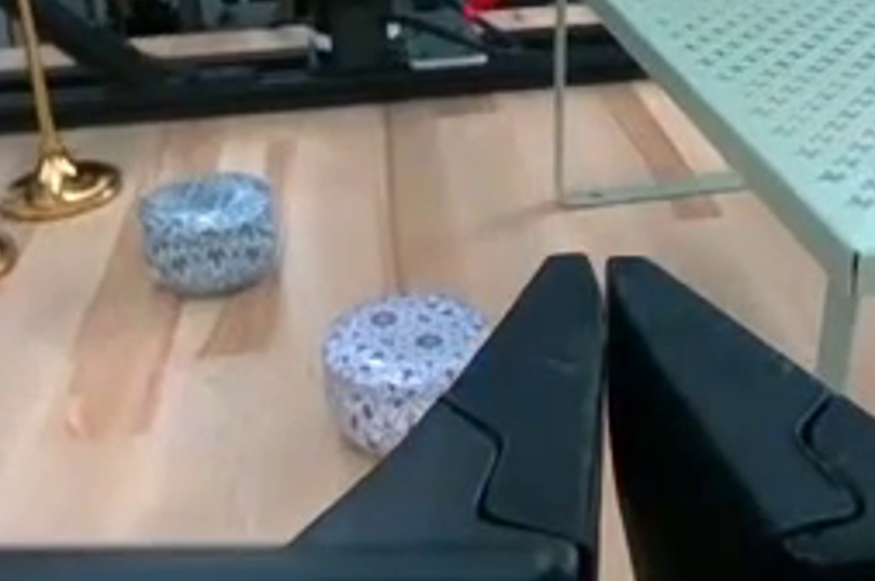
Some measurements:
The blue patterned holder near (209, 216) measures 5.7 centimeters across.
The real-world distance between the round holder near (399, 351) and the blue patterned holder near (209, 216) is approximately 14.9 centimeters.
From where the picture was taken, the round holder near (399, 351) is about 40.1 centimeters away.
